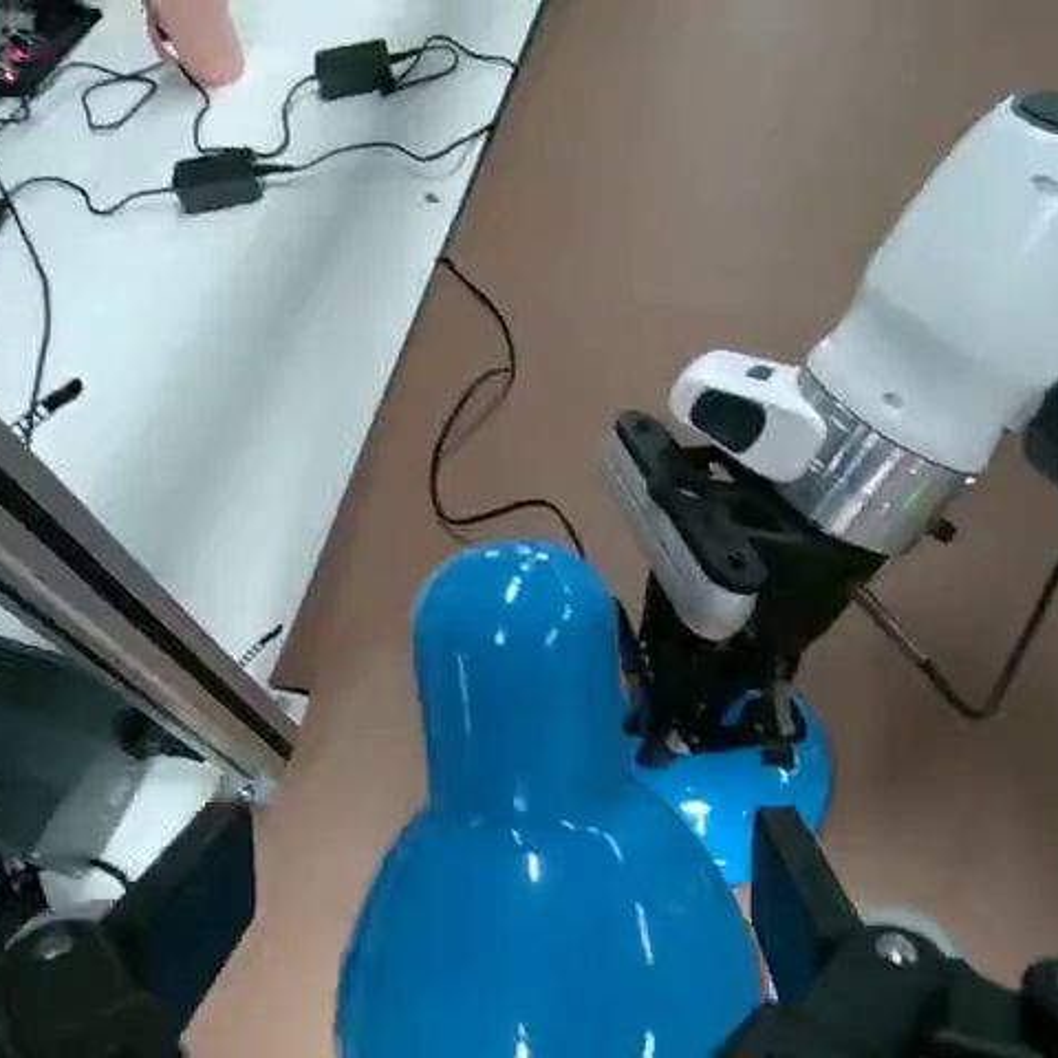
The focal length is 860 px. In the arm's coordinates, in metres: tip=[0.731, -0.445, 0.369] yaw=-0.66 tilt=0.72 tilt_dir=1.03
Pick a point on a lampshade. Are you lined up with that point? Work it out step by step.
Lampshade: at (549, 902)
Going straight down, the gripper lands at: (532, 859)
Offset right in the image ≈ 0.004 m
Offset up in the image ≈ -0.008 m
Image right, in the arm's axes = (cos(yaw), sin(yaw)) = (cos(-0.66), sin(-0.66)) = (0.790, -0.613)
Image up, in the arm's axes = (-sin(yaw), cos(yaw)) = (0.613, 0.790)
Move = offset right × image right + offset up × image up = 0.004 × (0.790, -0.613) + (-0.008) × (0.613, 0.790) = (-0.002, -0.009) m
Target = tip + move = (0.731, -0.445) + (-0.002, -0.009) = (0.729, -0.454) m
Length of the move = √((-0.002)² + (-0.009)²) = 0.009 m
Lined up (within 0.02 m)? 0.009 < 0.02, so yes
